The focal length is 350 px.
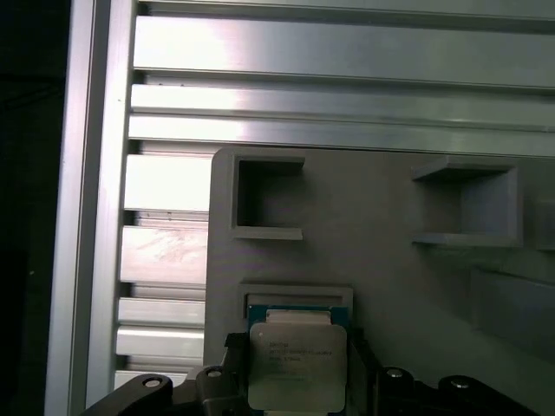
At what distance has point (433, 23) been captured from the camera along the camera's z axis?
0.195 meters

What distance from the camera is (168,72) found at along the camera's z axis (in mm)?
195

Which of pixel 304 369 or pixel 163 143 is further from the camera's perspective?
pixel 163 143

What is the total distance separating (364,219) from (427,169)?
40 millimetres

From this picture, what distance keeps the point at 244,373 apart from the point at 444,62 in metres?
0.193

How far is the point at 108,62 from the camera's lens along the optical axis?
0.194 m

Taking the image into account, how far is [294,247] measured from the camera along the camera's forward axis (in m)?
0.183

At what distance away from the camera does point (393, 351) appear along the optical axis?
0.181m

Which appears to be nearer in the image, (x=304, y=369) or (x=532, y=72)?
(x=304, y=369)

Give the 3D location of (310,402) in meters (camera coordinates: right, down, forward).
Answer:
(0.015, 0.082, 0.147)

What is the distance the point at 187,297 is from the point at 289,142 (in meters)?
0.103

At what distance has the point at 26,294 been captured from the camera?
1018 millimetres

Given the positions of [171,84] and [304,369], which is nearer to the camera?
[304,369]

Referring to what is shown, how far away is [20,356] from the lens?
1.009 metres

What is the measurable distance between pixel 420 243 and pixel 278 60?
128 millimetres

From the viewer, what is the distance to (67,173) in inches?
7.48

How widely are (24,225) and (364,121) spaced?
1.167m

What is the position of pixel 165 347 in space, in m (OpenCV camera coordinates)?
(-0.061, 0.075, 0.189)

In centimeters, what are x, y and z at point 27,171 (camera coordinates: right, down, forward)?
(-75.7, -12.3, 103.7)

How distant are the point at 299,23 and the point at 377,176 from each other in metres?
0.098

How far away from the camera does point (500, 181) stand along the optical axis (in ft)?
0.495
